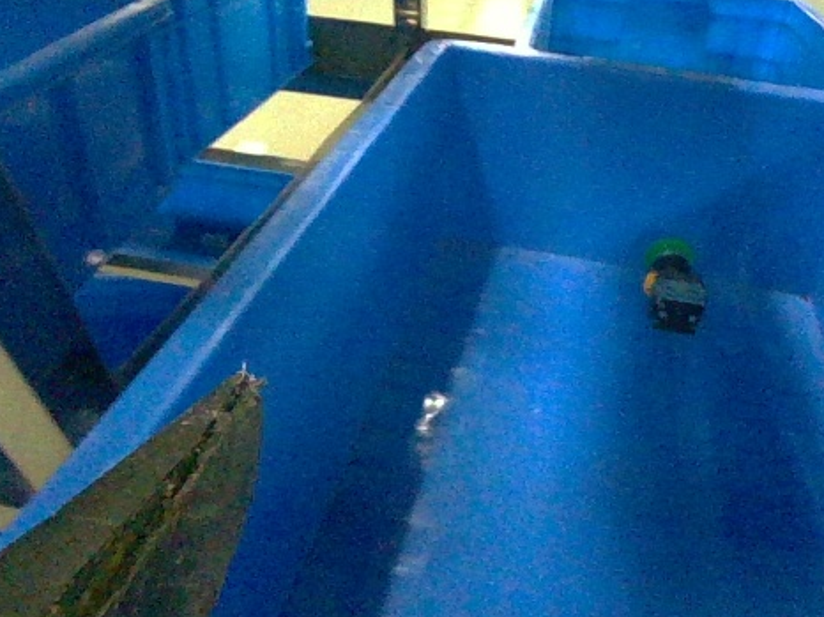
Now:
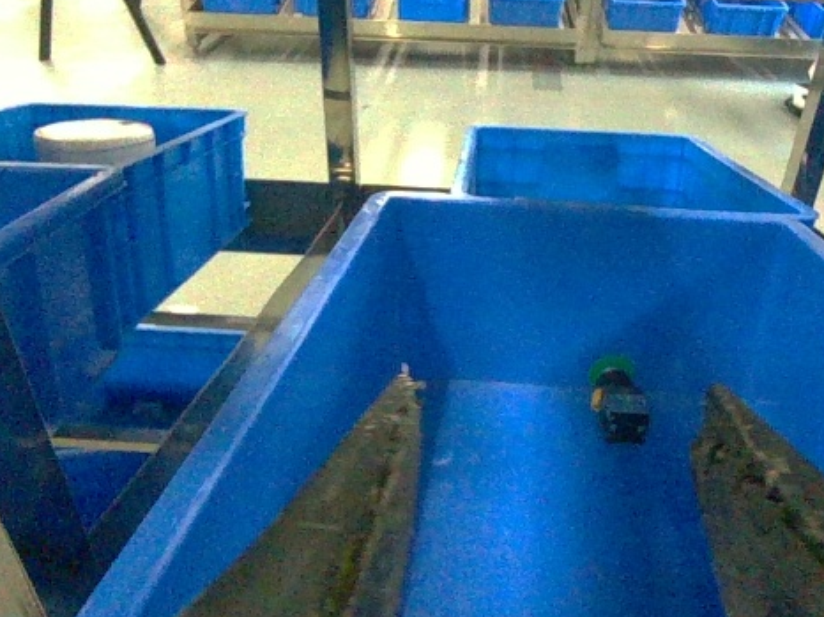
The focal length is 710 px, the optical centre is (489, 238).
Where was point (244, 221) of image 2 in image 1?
[306, 61]
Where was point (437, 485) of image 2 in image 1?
[472, 354]
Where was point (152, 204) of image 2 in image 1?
[206, 36]
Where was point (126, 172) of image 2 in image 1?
[174, 0]
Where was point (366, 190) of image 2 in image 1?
[428, 36]
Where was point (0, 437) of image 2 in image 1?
[5, 278]
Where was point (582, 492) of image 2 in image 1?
[622, 377]
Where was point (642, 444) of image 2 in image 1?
[692, 334]
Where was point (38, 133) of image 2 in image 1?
out of view
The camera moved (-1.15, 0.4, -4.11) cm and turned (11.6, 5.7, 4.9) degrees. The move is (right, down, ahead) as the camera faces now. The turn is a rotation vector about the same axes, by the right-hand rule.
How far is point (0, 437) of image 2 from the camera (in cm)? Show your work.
Same point in image 1: (5, 278)
Lens distortion: small
Corrected for the turn = (5, 278) rotated by (-11.6, -5.7, -4.9) degrees = (-117, 486)
Shift in x = -117 − 0 = -117 px
Pixels from centre = -117 − 489 = -606 px
Depth = (focal length × move right − pixels from centre × move ahead) / shift = (710 × (-1.15) − (-606) × (-4.11)) / (-117) = (-816.5 − 2490.66) / (-117) = -3307.16 / (-117) = 28.3 cm
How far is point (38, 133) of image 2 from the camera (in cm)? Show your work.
Same point in image 1: out of view, so can't triangulate
Depth ≈ 92.6 cm
